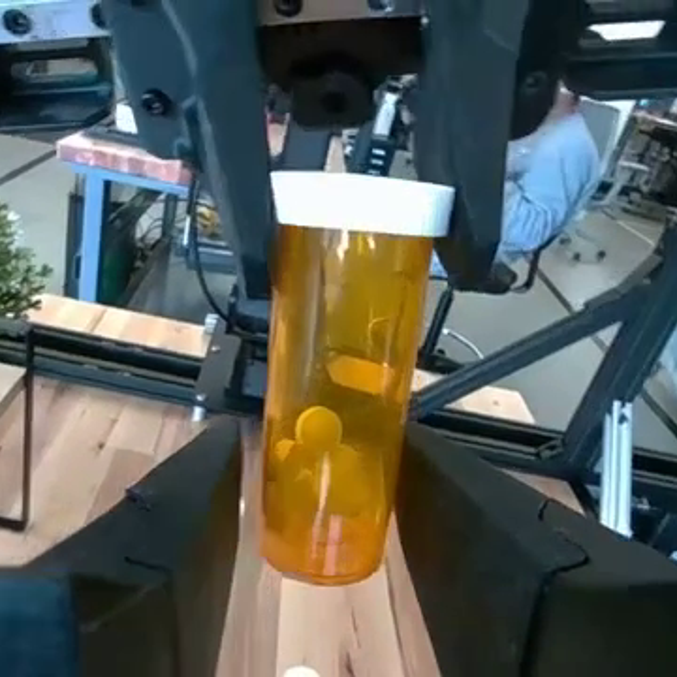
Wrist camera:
(1) How much should the claw move across and up or down to aim at the white cap at (362, 204)? Answer in cm. Reply in plain English.
Solution: Centering the claw on the white cap at (362, 204) means moving it 0.4cm to the right and 4.3cm up.
